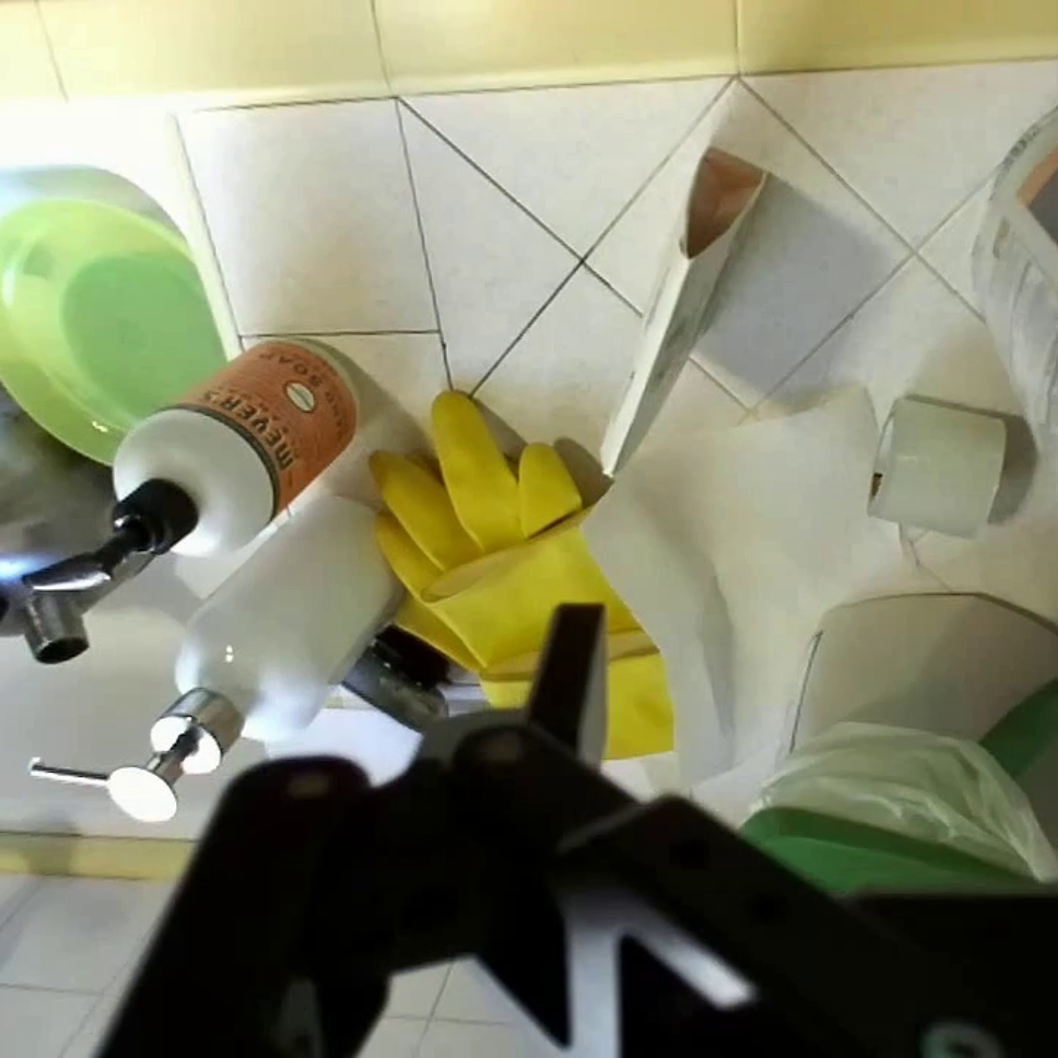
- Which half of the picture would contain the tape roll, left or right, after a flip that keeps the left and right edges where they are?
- Right.
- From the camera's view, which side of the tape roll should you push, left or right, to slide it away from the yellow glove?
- Left.
